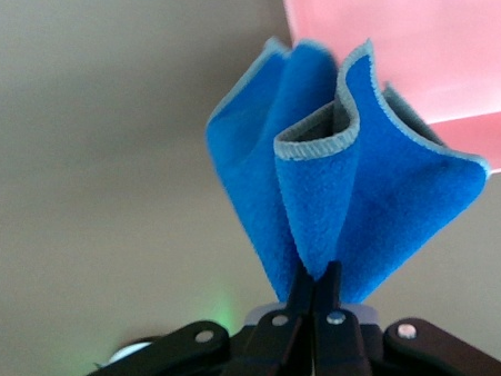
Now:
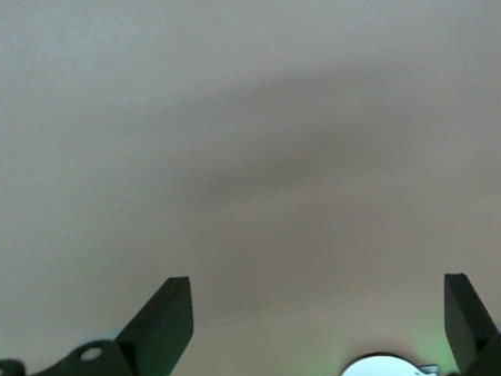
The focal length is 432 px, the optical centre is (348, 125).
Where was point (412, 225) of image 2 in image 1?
[161, 214]
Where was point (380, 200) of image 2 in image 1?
[116, 189]
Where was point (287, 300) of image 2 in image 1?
[33, 294]
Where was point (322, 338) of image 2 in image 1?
[87, 326]
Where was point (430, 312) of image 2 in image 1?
[201, 297]
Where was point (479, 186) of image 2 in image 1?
hidden
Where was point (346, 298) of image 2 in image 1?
[103, 288]
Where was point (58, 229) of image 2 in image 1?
out of view
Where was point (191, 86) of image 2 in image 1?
out of view
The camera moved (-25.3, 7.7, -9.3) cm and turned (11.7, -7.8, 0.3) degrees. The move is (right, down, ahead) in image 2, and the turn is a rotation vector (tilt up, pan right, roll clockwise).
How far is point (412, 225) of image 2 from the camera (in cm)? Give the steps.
Match in image 1: (161, 214)
Lens distortion: small
Corrected for the turn = (161, 214) rotated by (-11.7, 7.8, -0.3) degrees = (219, 305)
Parallax in x = 219 - 412 = -193 px
Pixels from centre = 219 - 348 = -129 px
Depth = (focal length * move right - pixels from centre * move ahead) / parallax = (432 * (-25.3) - (-129) * (-9.3)) / (-193) = (-10929.6 - 1199.7) / (-193) = -12129.3 / (-193) = 62.8 cm
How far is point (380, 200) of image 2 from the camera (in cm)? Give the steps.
Match in image 1: (116, 189)
Lens distortion: small
Corrected for the turn = (116, 189) rotated by (-11.7, 7.8, -0.3) degrees = (178, 277)
Parallax in x = 178 - 380 = -202 px
Pixels from centre = 178 - 348 = -170 px
Depth = (focal length * move right - pixels from centre * move ahead) / parallax = (432 * (-25.3) - (-170) * (-9.3)) / (-202) = (-10929.6 - 1581) / (-202) = -12510.6 / (-202) = 61.9 cm
